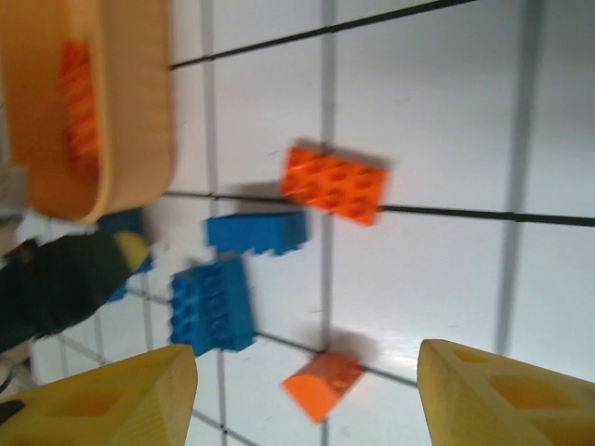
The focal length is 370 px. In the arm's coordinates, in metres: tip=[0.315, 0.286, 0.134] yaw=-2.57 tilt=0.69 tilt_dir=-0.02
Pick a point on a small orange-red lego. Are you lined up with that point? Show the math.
Small orange-red lego: at (344, 188)
Where the gripper would land if lowered vertically: (434, 269)
Error right in the image ~ -0.046 m
Error up in the image ~ 0.044 m
Image right, in the arm's axes = (cos(yaw), sin(yaw)) = (cos(-2.57), sin(-2.57)) = (-0.841, -0.541)
Image up, in the arm's axes = (-sin(yaw), cos(yaw)) = (0.541, -0.841)
Move = error right * image right + error up * image up = -0.046 * (-0.841, -0.541) + 0.044 * (0.541, -0.841) = (0.062, -0.012) m
New position = tip + move = (0.315, 0.286) + (0.062, -0.012) = (0.377, 0.274) m
Distance to move = sqrt(0.062**2 + (-0.012)**2) = 0.063 m
Lined up (within 0.02 m)? 0.063 >= 0.02, so no
